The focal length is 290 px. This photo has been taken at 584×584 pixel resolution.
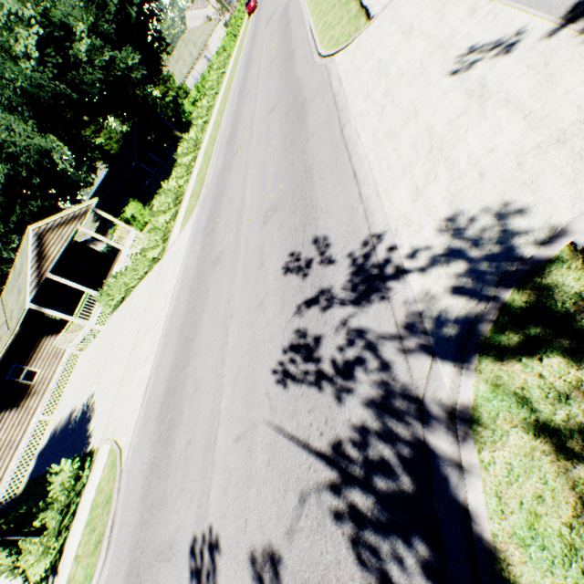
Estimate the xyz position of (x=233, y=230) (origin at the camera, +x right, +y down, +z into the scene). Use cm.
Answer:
(-214, -224, 1062)

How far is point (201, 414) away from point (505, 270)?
21.3 ft

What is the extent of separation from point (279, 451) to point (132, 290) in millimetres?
18668

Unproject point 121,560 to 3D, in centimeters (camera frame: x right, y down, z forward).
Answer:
(-386, 609, 662)

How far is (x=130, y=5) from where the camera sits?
2461 centimetres

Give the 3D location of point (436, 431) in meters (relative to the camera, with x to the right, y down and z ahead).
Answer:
(1.58, 1.52, 3.20)

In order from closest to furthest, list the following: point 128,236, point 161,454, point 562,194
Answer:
point 562,194, point 161,454, point 128,236

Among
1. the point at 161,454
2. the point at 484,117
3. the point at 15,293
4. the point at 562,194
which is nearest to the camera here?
the point at 562,194

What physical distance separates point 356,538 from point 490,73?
23.3 feet

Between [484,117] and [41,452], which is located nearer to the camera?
[484,117]

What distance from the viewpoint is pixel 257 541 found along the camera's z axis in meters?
4.25

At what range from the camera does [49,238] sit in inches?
822

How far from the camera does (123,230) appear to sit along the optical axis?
2645 cm

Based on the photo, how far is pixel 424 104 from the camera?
568cm

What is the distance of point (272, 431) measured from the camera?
4.96 m

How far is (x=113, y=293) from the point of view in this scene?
19.3m

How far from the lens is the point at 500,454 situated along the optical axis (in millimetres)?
2672

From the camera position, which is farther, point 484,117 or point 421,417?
point 484,117

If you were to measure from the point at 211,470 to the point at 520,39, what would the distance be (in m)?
9.26

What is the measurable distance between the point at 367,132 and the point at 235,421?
6970 millimetres

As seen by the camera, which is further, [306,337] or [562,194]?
[306,337]

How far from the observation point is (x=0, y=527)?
36.0 feet

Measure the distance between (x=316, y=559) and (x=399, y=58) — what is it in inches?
392
